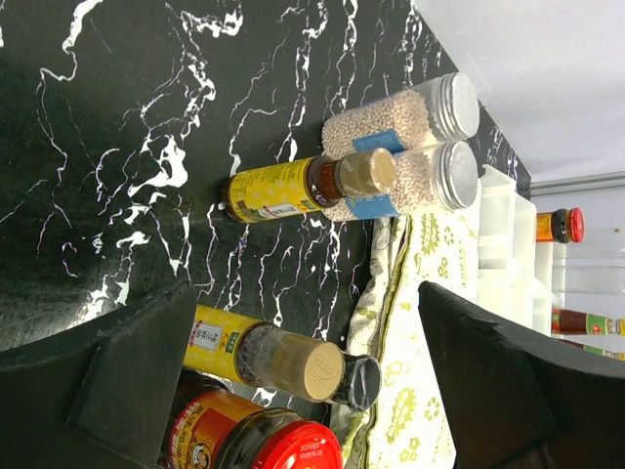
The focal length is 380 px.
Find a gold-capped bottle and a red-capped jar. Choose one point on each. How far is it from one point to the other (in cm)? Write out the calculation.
Gold-capped bottle: pixel (283, 357), depth ≈ 18.9 cm
Red-capped jar: pixel (254, 440), depth ≈ 19.6 cm
Difference in the image plane ≈ 4.8 cm
Depth difference = 19.6 - 18.9 = 0.7 cm
Straight-line distance = sqrt(difference in the image plane^2 + depth difference^2) = sqrt(4.8^2 + 0.7^2) = 4.9 cm
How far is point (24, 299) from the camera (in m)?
0.224
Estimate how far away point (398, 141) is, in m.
0.356
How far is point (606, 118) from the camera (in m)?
0.719
